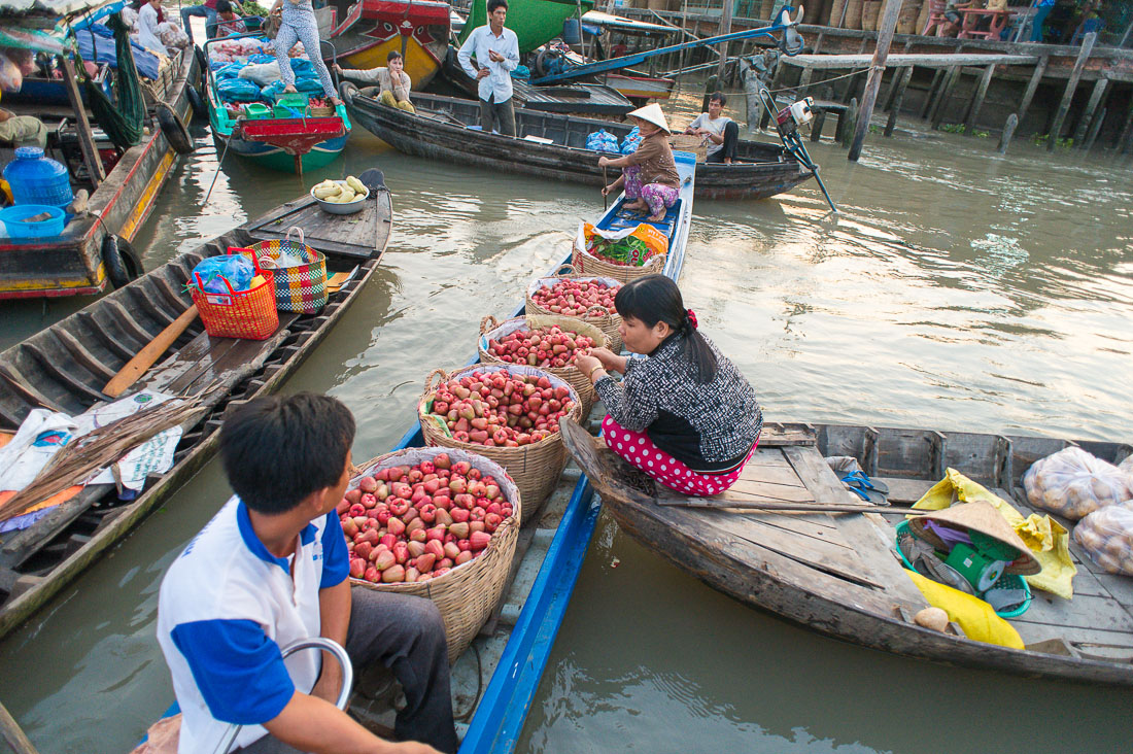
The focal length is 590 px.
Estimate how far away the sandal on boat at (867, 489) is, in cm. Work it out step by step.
Edge pixels: (841, 478), (888, 503)
Physical size ~ 31.2 cm
Size in pixels = sqrt((888 - 841)**2 + (503 - 478)**2) = 53 px
Distance = focal length * physical size / size in pixels = 590 * 31.2 / 53 = 347.3 cm
